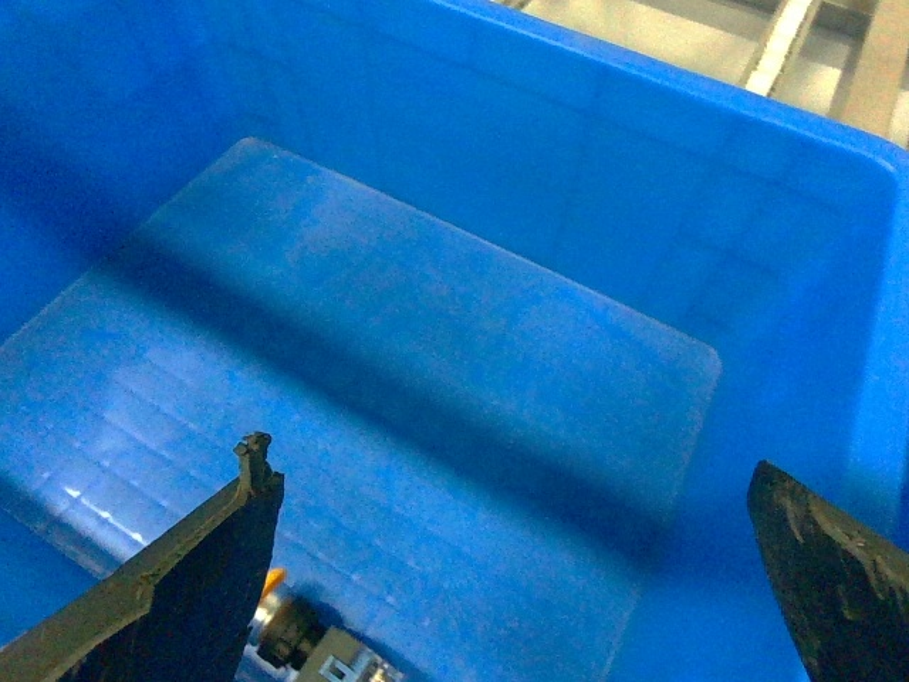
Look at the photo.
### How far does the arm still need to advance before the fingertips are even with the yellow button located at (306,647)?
73 millimetres.

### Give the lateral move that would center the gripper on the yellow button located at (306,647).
79 millimetres to the left.

